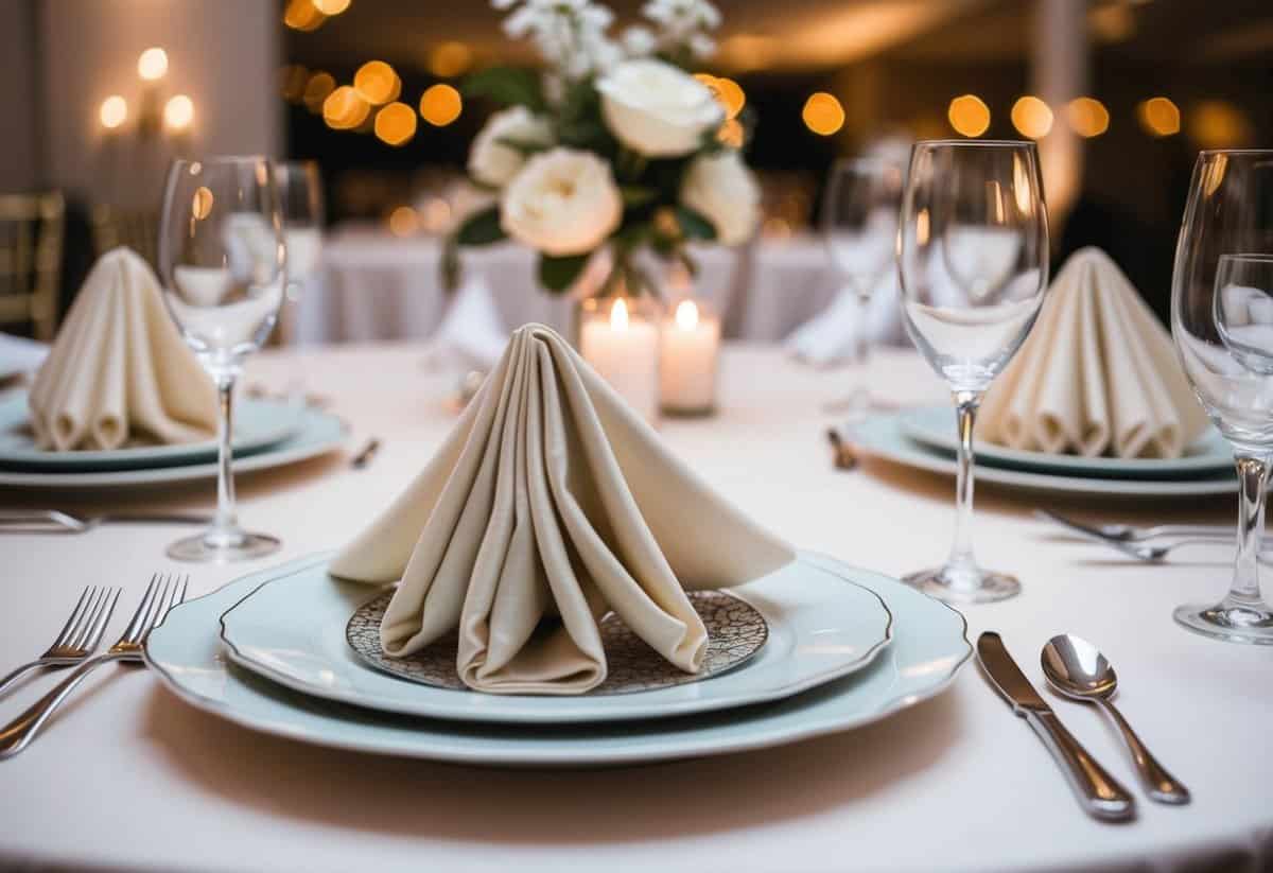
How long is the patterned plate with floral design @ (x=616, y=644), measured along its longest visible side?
approx. 6.5 inches
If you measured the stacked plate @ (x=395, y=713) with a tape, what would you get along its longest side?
approx. 12.2 inches
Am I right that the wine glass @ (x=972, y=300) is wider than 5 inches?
no
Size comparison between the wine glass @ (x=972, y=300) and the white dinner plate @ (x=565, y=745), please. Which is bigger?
the white dinner plate
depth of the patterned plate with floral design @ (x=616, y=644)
approx. 32.1 inches
